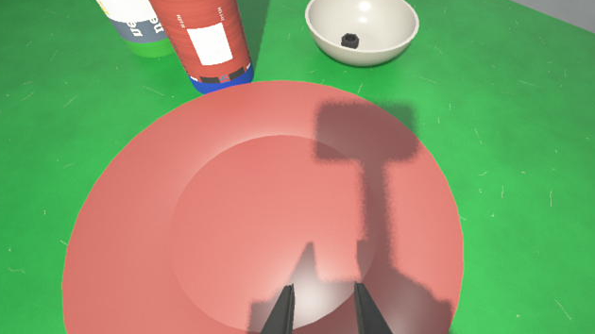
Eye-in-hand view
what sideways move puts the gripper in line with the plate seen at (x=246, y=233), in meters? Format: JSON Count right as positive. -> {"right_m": -0.052}
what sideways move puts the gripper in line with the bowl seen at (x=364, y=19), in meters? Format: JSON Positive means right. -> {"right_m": 0.051}
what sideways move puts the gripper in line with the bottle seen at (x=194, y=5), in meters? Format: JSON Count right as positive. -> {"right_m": -0.083}
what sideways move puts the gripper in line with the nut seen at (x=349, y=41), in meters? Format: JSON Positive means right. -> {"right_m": 0.033}
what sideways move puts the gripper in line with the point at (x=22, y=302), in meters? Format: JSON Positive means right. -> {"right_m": -0.181}
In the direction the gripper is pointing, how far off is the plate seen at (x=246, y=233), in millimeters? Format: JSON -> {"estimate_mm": 62}
